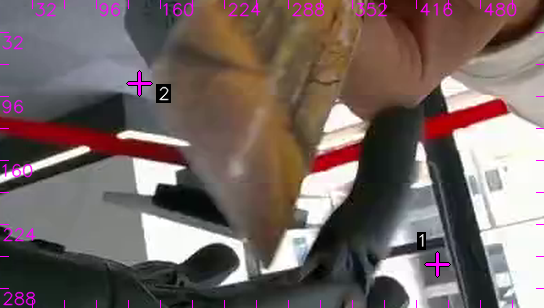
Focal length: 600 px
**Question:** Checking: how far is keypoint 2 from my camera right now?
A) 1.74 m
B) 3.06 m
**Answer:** B) 3.06 m

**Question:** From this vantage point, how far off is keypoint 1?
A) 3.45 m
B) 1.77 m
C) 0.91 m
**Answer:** A) 3.45 m

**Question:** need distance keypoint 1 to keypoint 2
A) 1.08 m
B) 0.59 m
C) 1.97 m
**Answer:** C) 1.97 m

